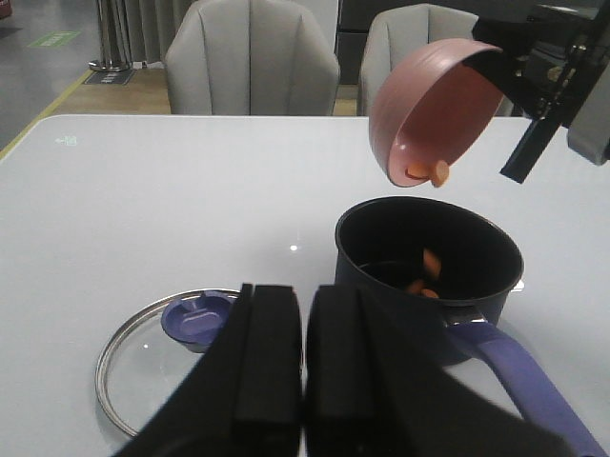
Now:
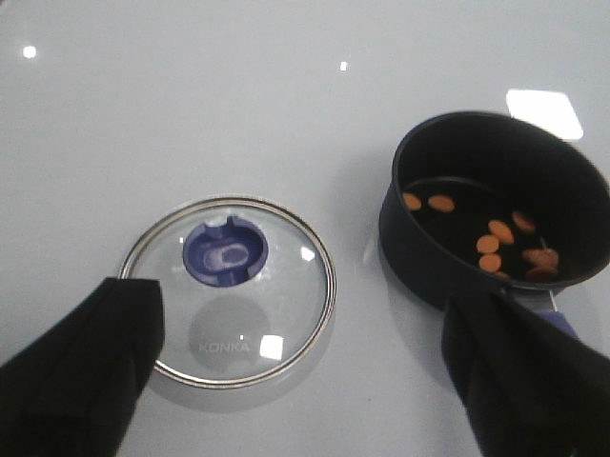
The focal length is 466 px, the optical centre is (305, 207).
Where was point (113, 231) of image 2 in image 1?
[91, 332]
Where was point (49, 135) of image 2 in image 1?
[30, 265]
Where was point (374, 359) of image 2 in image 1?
hidden
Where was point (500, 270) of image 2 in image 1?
hidden
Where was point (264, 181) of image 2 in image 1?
[229, 280]
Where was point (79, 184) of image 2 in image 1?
[58, 299]
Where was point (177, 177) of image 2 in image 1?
[150, 285]
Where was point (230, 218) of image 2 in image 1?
[202, 293]
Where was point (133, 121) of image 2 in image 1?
[109, 248]
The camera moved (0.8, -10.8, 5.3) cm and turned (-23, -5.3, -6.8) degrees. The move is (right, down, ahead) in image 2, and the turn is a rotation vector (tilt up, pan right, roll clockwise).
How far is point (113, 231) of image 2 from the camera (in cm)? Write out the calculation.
Same point in image 1: (91, 332)
Lens distortion: small
Without the rotation = (91, 332) rotated by (23, 5.3, 6.8) degrees = (143, 118)
Parallax in y = 118 - 231 = -113 px
Pixels from centre = 118 - 207 = -89 px
Depth = (focal length × move down - pixels from centre × move ahead) / parallax = (466 × (-10.8) - (-89) × 5.3) / (-113) = (-5032.8 - (-471.7)) / (-113) = -4561.1 / (-113) = 40.4 cm
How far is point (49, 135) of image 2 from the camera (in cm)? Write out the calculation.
Same point in image 1: (30, 265)
Lens distortion: small
Without the rotation = (30, 265) rotated by (23, 5.3, 6.8) degrees = (81, 45)
Parallax in y = 45 - 135 = -90 px
Pixels from centre = 45 - 207 = -162 px
Depth = (focal length × move down - pixels from centre × move ahead) / parallax = (466 × (-10.8) - (-162) × 5.3) / (-90) = (-5032.8 - (-858.6)) / (-90) = -4174.2 / (-90) = 46.4 cm
